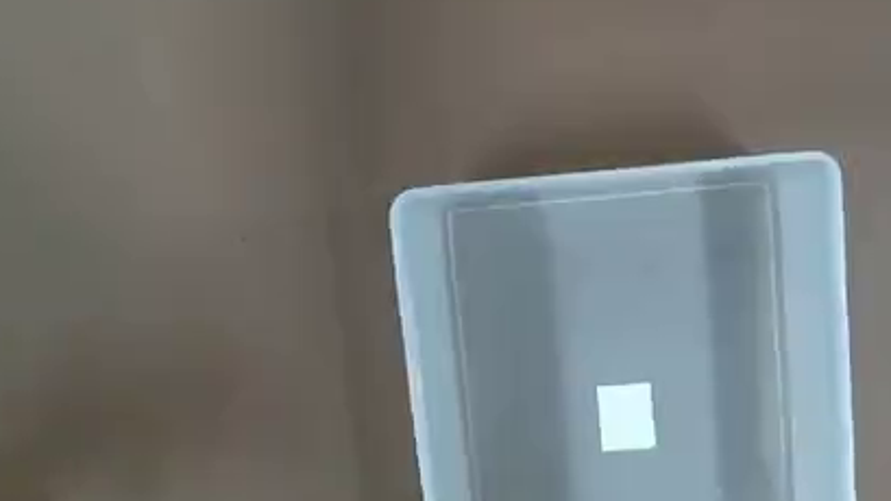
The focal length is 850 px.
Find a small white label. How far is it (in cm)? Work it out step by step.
Pixel: (624, 406)
Endpoints: (624, 384), (628, 449)
Size in the image = √((628 − 624)² + (449 − 384)²) = 65 px
Physical size ≈ 4.5 cm
Distance = focal length × physical size / size in the image = 850 × 4.5 / 65 = 58.8 cm
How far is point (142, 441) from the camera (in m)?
0.587
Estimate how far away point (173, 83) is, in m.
0.554
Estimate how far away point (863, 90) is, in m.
0.529
